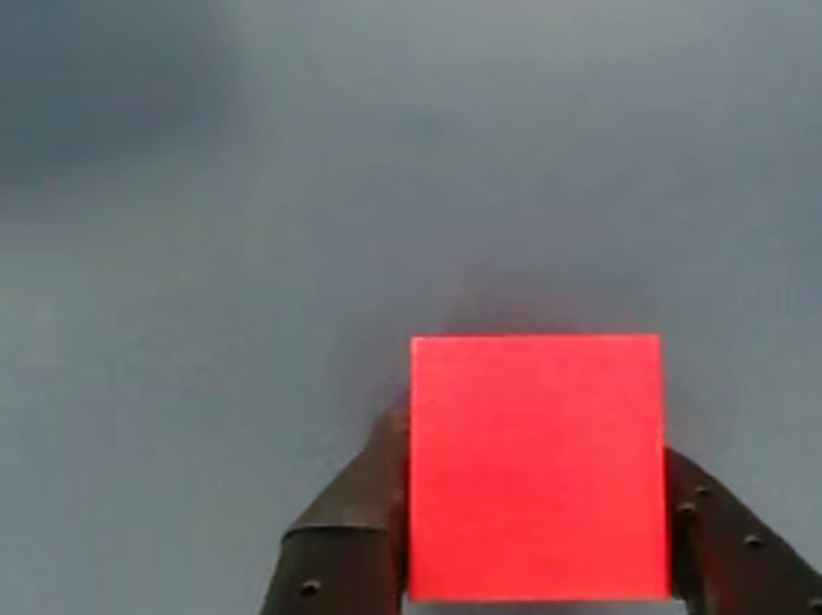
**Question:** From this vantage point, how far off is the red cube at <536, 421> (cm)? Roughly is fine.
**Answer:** 13 centimeters

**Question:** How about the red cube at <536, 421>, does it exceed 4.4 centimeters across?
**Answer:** No

